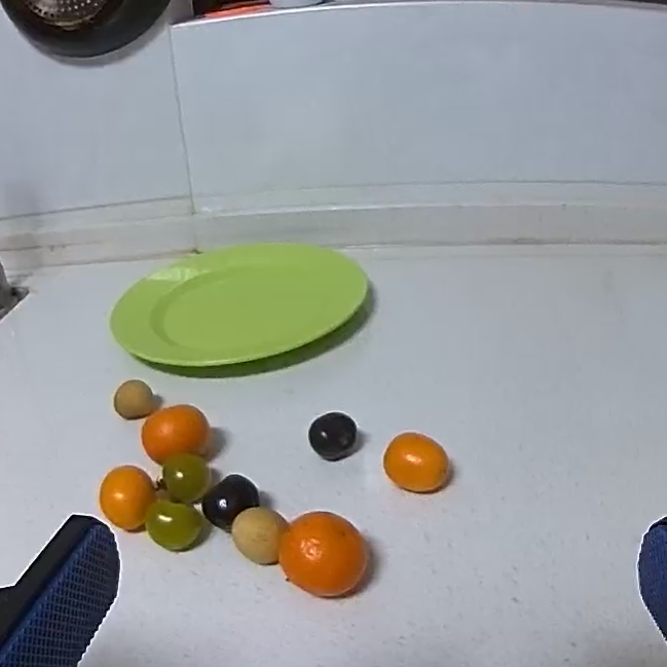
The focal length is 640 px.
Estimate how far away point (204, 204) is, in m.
0.653
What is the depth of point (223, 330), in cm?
50.4
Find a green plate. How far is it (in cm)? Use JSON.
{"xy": [239, 305], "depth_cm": 53.8}
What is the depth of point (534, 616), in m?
0.262
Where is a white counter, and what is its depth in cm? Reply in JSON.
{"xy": [556, 447], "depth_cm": 36.4}
